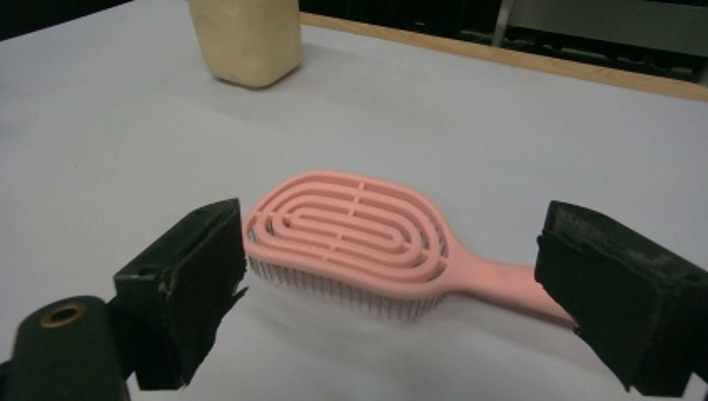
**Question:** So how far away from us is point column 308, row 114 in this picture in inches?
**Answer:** 13.1 in

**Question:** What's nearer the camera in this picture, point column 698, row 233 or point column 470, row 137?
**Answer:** point column 698, row 233

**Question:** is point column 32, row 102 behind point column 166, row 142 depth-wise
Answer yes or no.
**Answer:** yes

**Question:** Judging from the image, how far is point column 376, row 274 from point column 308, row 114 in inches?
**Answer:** 8.1 in

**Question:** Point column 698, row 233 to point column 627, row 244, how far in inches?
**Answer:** 8.9 in

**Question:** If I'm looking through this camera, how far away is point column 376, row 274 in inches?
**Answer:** 6.6 in

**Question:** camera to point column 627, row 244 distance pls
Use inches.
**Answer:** 2.7 in

